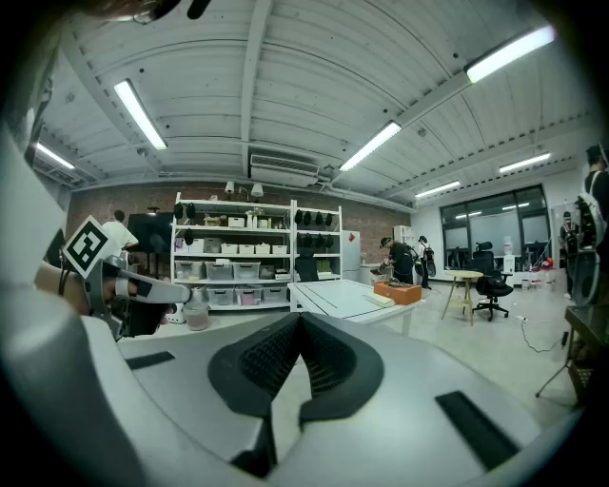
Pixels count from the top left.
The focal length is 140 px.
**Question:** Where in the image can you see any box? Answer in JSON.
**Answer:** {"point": [399, 292]}

